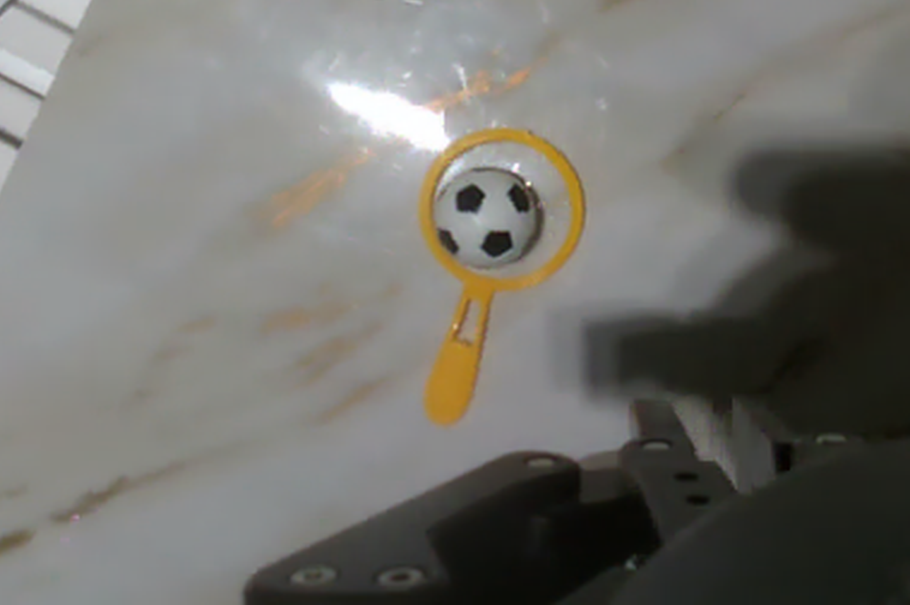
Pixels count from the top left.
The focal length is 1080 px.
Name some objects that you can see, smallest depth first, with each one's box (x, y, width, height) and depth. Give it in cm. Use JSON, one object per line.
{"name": "small soccer ball", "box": [435, 168, 108, 101], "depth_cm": 36.3}
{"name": "yellow magnifying glass", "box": [418, 127, 168, 298], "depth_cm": 39.8}

